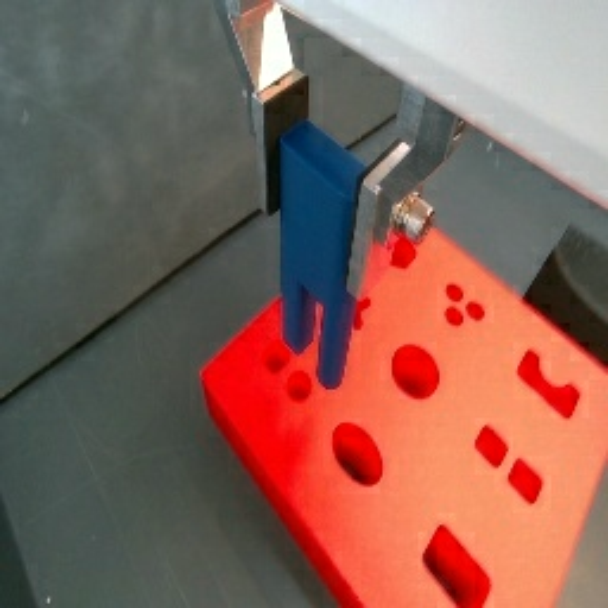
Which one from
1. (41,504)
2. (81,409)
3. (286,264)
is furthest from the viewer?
(81,409)

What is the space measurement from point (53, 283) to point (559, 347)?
1.379 ft

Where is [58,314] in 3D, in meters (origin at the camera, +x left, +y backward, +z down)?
(0.205, -0.317, 0.005)

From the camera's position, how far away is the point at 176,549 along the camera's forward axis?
0.260 meters

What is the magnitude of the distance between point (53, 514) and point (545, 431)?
356mm

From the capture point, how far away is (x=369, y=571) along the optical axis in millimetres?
215

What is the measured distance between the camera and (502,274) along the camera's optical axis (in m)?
0.398

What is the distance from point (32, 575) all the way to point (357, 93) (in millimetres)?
491

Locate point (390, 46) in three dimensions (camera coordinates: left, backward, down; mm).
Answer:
(-19, -75, -40)

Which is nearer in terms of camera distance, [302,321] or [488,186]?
[302,321]

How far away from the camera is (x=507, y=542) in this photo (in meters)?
0.225

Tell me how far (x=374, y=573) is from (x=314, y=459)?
6.1 centimetres

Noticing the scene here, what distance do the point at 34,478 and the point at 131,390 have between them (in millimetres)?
81

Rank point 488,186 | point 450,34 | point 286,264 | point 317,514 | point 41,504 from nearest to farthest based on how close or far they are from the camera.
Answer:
point 450,34 → point 286,264 → point 317,514 → point 41,504 → point 488,186

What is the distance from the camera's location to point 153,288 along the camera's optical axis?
36.9cm

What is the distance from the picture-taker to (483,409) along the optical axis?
0.875 feet

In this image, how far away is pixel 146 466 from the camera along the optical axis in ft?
0.940

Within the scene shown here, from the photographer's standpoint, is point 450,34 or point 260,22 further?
point 260,22

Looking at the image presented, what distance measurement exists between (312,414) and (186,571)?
4.67 inches

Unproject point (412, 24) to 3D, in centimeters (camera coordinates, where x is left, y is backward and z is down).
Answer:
(-2.2, -7.1, -4.1)

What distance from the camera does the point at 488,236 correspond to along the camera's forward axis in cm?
42.6

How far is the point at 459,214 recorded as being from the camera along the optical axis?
441mm
